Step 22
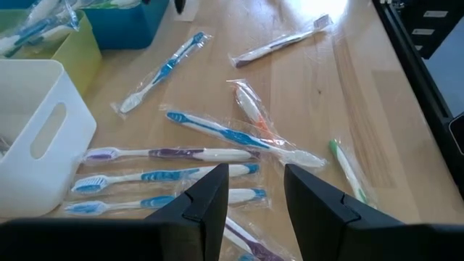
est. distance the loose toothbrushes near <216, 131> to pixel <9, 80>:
23 centimeters
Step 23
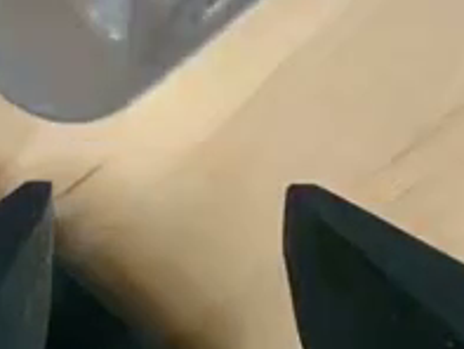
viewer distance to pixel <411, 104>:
25 centimeters
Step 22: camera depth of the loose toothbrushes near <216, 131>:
27 centimeters
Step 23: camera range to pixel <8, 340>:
8 centimeters
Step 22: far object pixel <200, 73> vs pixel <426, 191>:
pixel <200, 73>
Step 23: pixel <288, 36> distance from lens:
24 centimeters
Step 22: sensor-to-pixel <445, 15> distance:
52 centimeters
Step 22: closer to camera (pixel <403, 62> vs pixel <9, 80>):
pixel <9, 80>
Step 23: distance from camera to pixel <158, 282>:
30 centimeters
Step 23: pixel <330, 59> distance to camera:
24 centimeters
